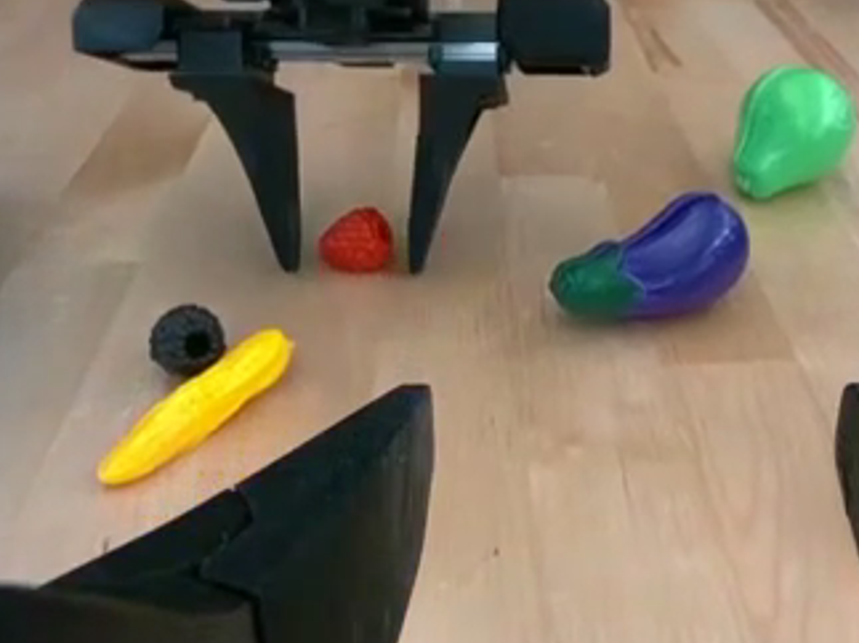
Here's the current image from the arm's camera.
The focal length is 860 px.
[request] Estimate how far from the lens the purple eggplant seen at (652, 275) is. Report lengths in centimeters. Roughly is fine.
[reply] It's roughly 29 centimeters from the lens.
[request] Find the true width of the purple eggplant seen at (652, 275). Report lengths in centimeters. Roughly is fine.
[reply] I'd put it at 3 centimeters.
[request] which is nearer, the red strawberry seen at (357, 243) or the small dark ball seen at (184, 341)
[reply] The nearer one is the small dark ball.
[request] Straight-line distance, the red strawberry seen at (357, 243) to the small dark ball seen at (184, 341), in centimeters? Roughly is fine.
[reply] Around 7 centimeters, point to point.
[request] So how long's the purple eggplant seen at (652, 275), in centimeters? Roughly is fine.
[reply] It's about 7 centimeters long.
